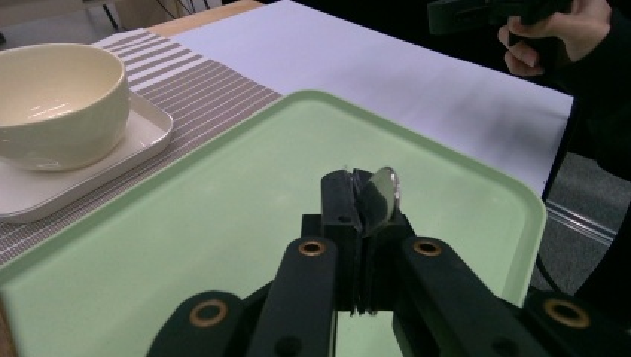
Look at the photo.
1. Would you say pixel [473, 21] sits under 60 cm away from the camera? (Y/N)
Y
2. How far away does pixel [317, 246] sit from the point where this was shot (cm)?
About 7.4 cm
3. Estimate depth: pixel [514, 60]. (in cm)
About 30.2 cm
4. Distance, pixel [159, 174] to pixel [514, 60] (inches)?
About 13.1 in
